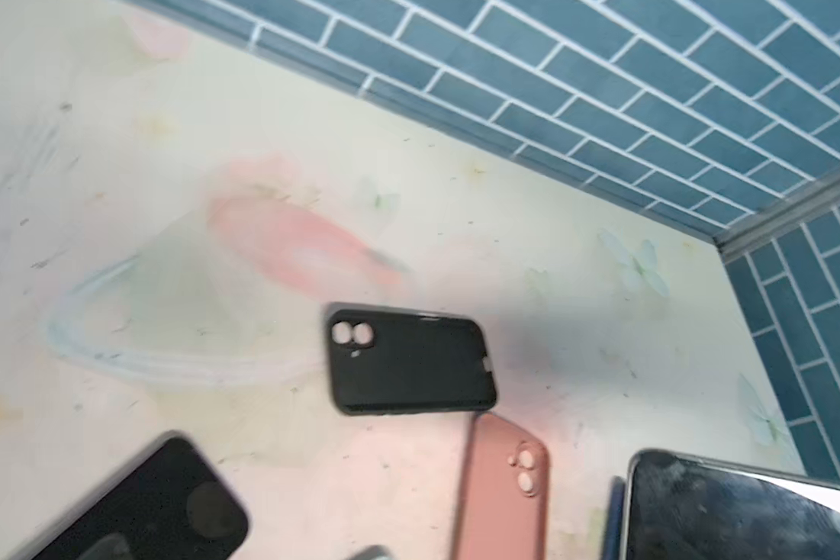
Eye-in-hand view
Q: quick one: in the image, would the black phone case near [410, 362] go down or up to get to the pink phone case near [497, 524]?
A: Down.
Q: Is the width of the black phone case near [410, 362] too great for fingers that open to 0.06m? Write 1 for yes and 0 for no.
A: 1
